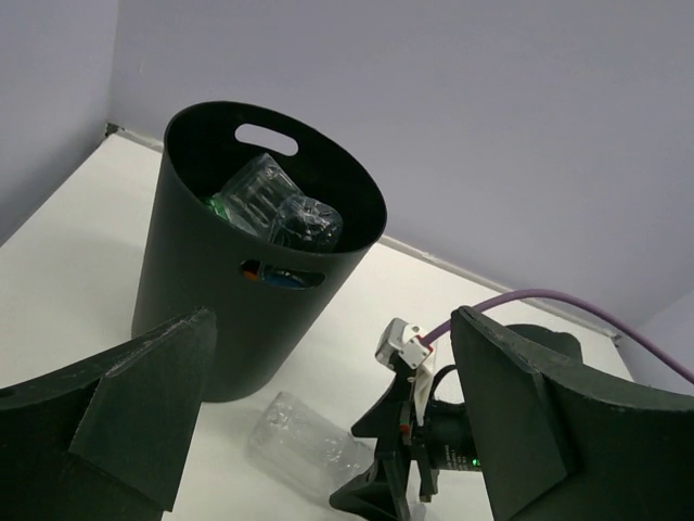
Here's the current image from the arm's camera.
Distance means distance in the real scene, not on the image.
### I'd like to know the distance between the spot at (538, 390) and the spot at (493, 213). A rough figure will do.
750 millimetres

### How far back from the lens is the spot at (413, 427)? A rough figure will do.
350 millimetres

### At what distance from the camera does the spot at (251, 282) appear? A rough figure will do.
305 millimetres

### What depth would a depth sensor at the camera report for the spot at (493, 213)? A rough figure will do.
787 millimetres

